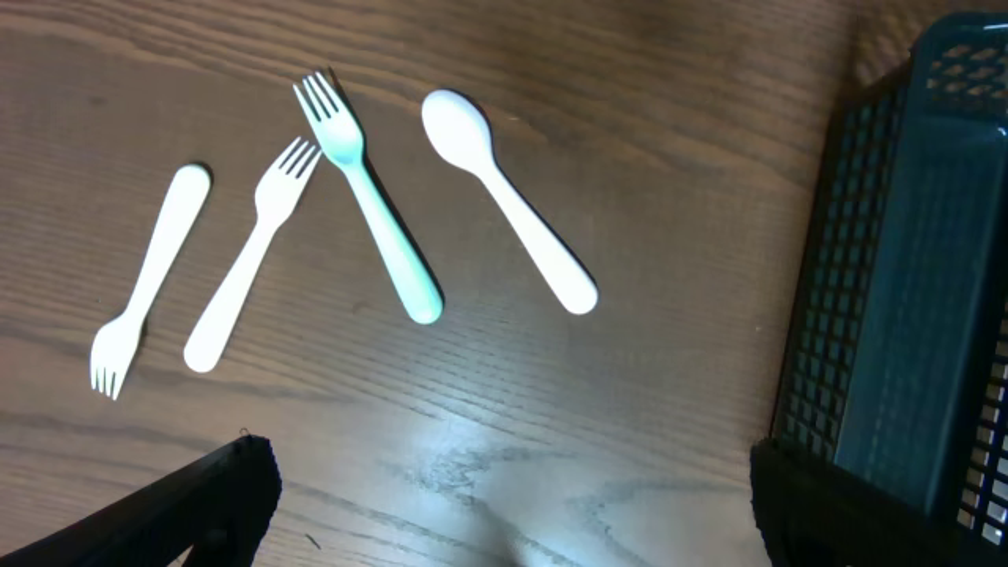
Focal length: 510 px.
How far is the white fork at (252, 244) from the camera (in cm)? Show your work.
Physical size ≈ 16.0 cm
Opposite edges: (191, 368), (303, 142)
Apparent size = √((303 - 191)² + (368 - 142)²) = 252 px
Depth = focal length × physical size / apparent size = 510 × 16.0 / 252 = 32.4 cm
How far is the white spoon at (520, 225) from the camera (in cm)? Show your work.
Physical size ≈ 15.8 cm
Opposite edges: (433, 94), (579, 314)
Apparent size = √((579 - 433)² + (314 - 94)²) = 264 px
Depth = focal length × physical size / apparent size = 510 × 15.8 / 264 = 30.5 cm
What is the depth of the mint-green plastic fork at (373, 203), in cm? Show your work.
Physical size ≈ 16.6 cm
Opposite edges: (310, 76), (432, 321)
Apparent size = √((432 - 310)² + (321 - 76)²) = 274 px
Depth = focal length × physical size / apparent size = 510 × 16.6 / 274 = 30.9 cm
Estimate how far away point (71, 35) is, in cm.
31.4
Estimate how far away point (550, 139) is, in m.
0.306
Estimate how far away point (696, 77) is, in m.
0.300
